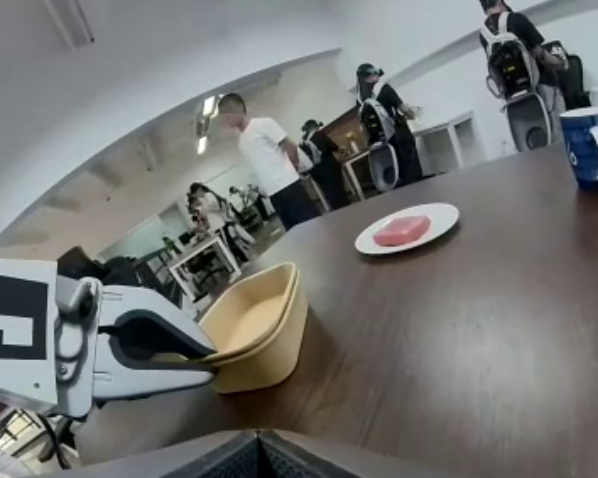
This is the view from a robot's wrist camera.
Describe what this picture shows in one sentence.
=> A white robotic gripper is at the edge of a beige container on a dark wooden table, with a plate holding a pink item and a blue cup nearby, while several people stand and work in the room behind.
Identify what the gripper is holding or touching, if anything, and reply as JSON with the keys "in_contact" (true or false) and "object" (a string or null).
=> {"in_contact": true, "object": "beige plastic container"}
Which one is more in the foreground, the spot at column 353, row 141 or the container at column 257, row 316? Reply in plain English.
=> I'd say the container at column 257, row 316.
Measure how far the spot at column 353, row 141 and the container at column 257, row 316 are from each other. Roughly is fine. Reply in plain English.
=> Straight line: 4.4 m.
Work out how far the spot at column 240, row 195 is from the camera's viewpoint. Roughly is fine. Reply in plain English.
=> Roughly 4.6 m.
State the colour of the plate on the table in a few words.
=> White
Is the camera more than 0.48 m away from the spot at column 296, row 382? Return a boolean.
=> false
